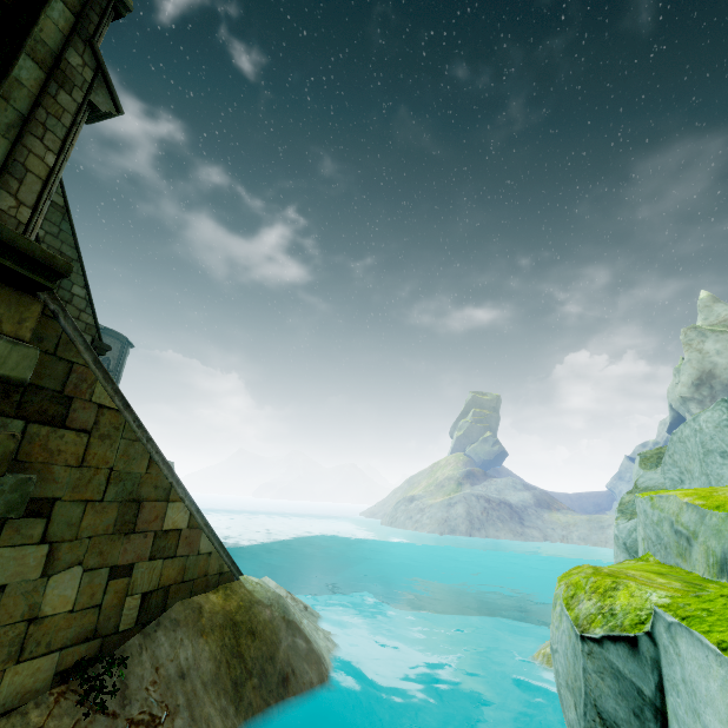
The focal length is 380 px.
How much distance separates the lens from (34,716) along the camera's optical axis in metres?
3.74

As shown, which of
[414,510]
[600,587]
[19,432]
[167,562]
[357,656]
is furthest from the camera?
[414,510]

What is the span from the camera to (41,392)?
4037 millimetres

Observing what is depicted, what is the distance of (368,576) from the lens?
34.0 m

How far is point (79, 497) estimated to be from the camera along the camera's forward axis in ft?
14.3

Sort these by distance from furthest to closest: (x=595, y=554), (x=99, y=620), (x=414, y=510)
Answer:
(x=414, y=510) > (x=595, y=554) > (x=99, y=620)

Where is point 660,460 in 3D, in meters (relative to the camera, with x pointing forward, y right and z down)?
(7.24, 5.76, 1.87)

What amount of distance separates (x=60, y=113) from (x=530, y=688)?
13.4 meters

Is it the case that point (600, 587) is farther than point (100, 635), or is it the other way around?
point (100, 635)

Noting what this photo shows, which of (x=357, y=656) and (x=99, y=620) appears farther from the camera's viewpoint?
(x=357, y=656)

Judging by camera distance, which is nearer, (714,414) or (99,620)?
(99,620)

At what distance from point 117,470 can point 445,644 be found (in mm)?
8865

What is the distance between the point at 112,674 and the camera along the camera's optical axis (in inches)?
172

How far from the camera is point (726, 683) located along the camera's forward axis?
59.0 inches

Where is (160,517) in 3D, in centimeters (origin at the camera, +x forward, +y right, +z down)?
(541, -289, 219)

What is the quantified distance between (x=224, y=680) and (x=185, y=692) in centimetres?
59

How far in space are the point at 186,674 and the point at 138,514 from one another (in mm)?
2169

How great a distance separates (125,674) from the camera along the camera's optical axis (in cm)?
454

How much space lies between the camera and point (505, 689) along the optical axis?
7.38 meters

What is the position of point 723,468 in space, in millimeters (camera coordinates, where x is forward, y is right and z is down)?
(5446, 5276, 1531)

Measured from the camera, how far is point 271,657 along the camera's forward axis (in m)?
5.90

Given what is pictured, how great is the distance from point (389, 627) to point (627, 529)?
7341 millimetres

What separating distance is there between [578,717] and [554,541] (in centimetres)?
4300
